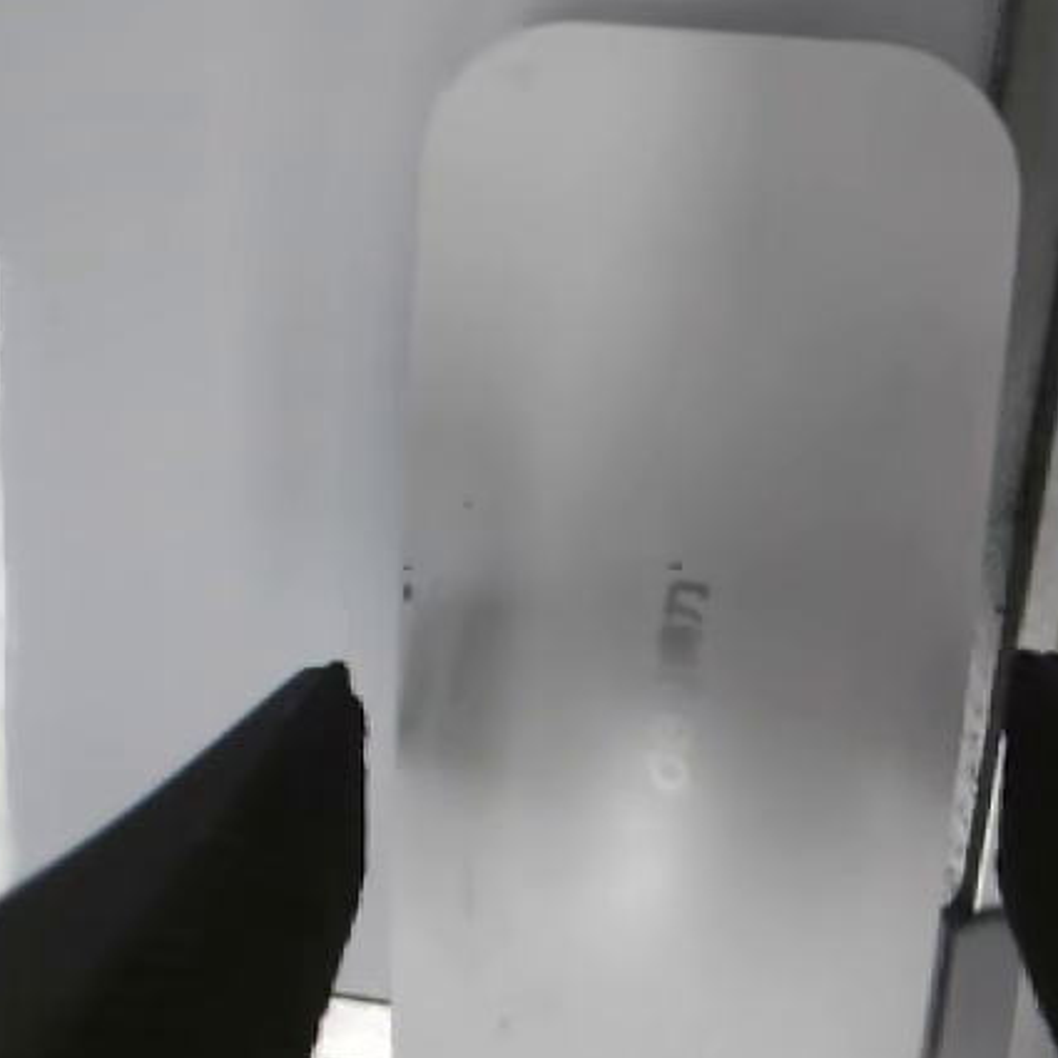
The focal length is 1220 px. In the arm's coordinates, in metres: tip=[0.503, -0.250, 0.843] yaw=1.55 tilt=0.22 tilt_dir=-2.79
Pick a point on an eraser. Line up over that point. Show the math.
Eraser: pixel (708, 558)
Going straight down, the gripper lands at: (684, 681)
Offset right in the picture ≈ 0.003 m
Offset up in the picture ≈ 0.014 m
Picture right, in the arm's axes = (cos(yaw), sin(yaw)) = (cos(1.55), sin(1.55)) = (0.021, 1.000)
Picture up, in the arm's axes = (-sin(yaw), cos(yaw)) = (-1.000, 0.021)
Move = offset right · picture right + offset up · picture up = 0.003 · (0.021, 1.000) + 0.014 · (-1.000, 0.021) = (-0.014, 0.003) m
Goal = tip + move = (0.503, -0.250) + (-0.014, 0.003) = (0.489, -0.247) m
Distance to move = √((-0.014)² + 0.003²) = 0.014 m
Lined up before the move (within 0.02 m)? 0.014 < 0.02, so yes
